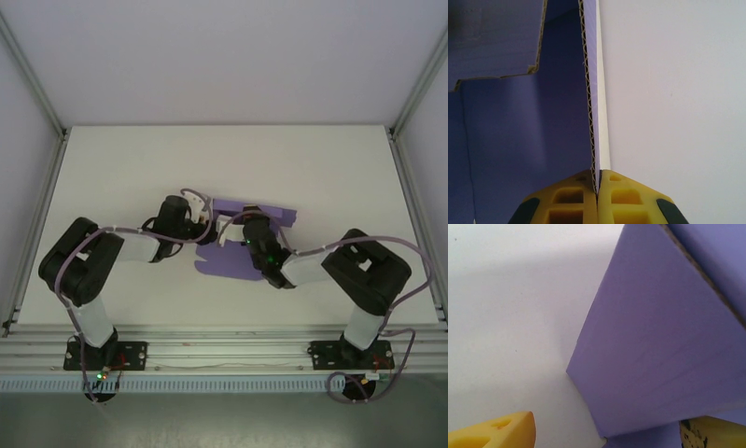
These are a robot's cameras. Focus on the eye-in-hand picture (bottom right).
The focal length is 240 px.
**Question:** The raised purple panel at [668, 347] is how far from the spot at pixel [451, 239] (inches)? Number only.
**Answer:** 6.1

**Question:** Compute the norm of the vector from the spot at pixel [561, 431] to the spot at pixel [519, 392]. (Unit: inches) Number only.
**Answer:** 1.1

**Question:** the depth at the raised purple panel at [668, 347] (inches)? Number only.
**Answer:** 2.1

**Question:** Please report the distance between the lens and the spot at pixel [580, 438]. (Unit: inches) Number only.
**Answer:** 4.7

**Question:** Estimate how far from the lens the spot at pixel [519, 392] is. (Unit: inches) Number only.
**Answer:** 4.8

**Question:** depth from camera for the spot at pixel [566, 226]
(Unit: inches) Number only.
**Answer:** 7.0

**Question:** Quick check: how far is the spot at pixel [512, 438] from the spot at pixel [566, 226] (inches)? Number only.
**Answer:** 6.0

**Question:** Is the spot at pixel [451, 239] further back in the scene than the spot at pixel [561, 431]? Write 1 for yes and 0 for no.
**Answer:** 1

